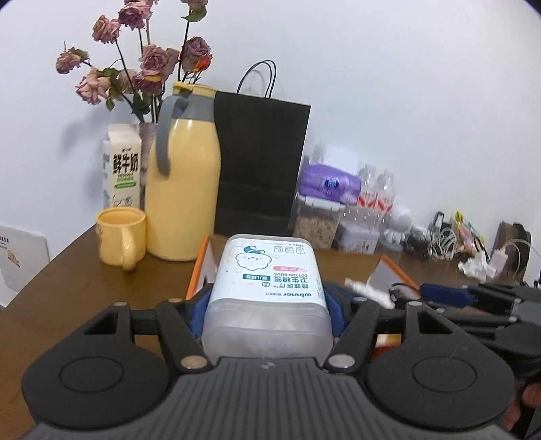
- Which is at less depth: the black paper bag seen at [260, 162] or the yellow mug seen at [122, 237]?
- the yellow mug
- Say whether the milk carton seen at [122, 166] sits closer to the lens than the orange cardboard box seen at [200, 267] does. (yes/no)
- no
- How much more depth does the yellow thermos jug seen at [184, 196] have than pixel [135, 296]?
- 8.4 centimeters
